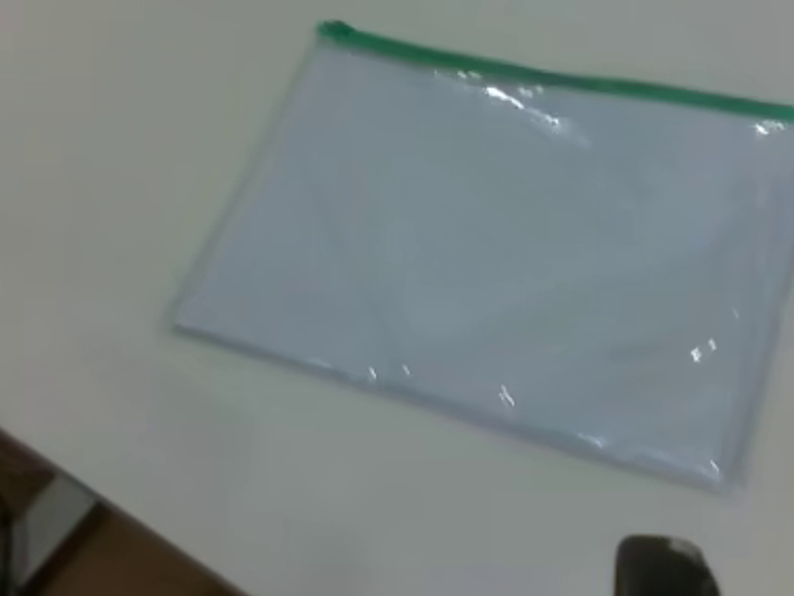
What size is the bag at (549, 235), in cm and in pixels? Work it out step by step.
True size ≈ 30.6 cm
Opposite edges: (260, 150), (783, 304)
Apparent size = √((783 − 260)² + (304 − 150)²) = 545 px
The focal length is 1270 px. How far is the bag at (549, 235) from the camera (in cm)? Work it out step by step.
Distance = focal length × true size ÷ apparent size = 1270 × 30.6 ÷ 545 = 71.3 cm
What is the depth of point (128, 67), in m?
0.79
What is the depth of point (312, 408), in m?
0.65
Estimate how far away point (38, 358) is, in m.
0.68
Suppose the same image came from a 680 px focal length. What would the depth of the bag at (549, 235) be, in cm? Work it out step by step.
Distance = focal length × true size ÷ apparent size = 680 × 30.6 ÷ 545 = 38.2 cm
